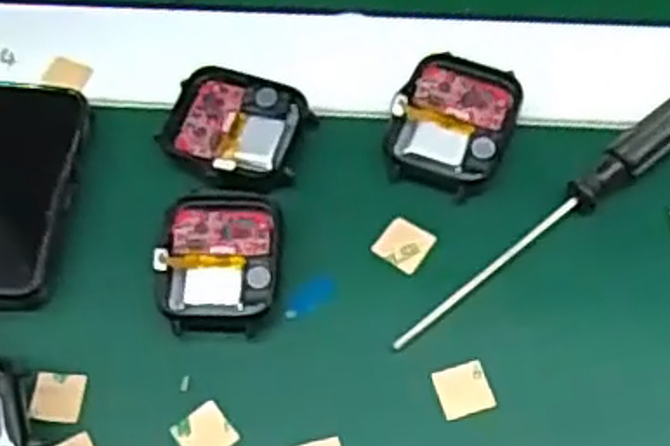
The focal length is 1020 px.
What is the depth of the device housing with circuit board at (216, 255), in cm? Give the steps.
Edges: (216, 191), (216, 330)
Real span ≈ 4.4 cm
Apparent span = 330 − 191 = 139 px
Depth = focal length × real span ÷ apparent span = 1020 × 4.4 ÷ 139 = 32.3 cm
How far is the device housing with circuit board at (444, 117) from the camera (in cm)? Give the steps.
Edges: (470, 60), (431, 185)
Real span ≈ 4.3 cm
Apparent span = √((470 − 431)² + (185 − 60)²) = 131 px
Depth = focal length × real span ÷ apparent span = 1020 × 4.3 ÷ 131 = 33.5 cm
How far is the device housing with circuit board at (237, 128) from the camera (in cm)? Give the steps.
Edges: (164, 123), (293, 176)
Real span ≈ 4.6 cm
Apparent span = √((293 − 164)² + (176 − 123)²) = 139 px
Depth = focal length × real span ÷ apparent span = 1020 × 4.6 ÷ 139 = 33.8 cm
